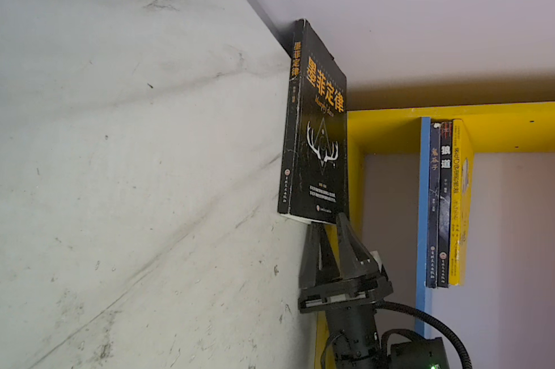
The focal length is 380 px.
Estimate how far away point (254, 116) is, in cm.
35.9
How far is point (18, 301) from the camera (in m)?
0.166
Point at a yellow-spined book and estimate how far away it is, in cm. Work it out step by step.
Position in the image: (461, 140)
Endpoints: (459, 284), (463, 122)
Apparent size = sqrt((463 - 459)^2 + (284 - 122)^2) = 162 px
Real size ≈ 21.0 cm
Distance = focal length * real size / apparent size = 380 * 21.0 / 162 = 49.3 cm
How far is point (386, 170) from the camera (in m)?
0.736
